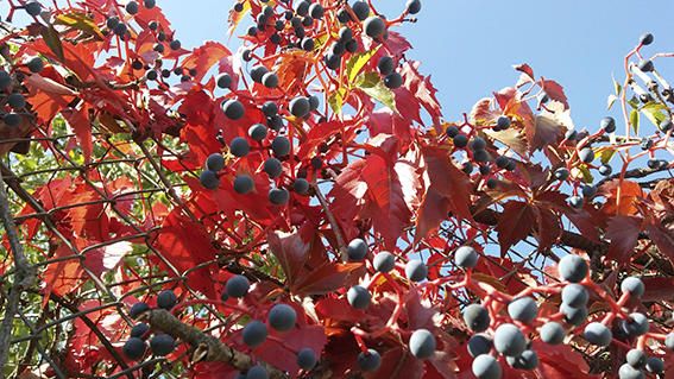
> Roughly how far is the green leaf located at (79, 23) from the small branch fork located at (332, 222) in the actual scene? Use a full sentence.
The green leaf located at (79, 23) and the small branch fork located at (332, 222) sit about 16.4 cm from each other.
> Tell me how wide the berry cluster located at (145, 330) is. Use a full sentence.
To grasp the berry cluster located at (145, 330), the gripper must open about 2.4 cm.
> Identify the one closer to the camera: the tree branch located at (564, 237) or the red leaf located at (385, 200). Use a full sentence.
Of the tree branch located at (564, 237) and the red leaf located at (385, 200), nearest the camera position is the red leaf.
> How far do you reckon the tree branch located at (564, 237) is from the red leaf located at (385, 200)? Use a full sentence.
The real-world distance between the tree branch located at (564, 237) and the red leaf located at (385, 200) is approximately 13.0 cm.
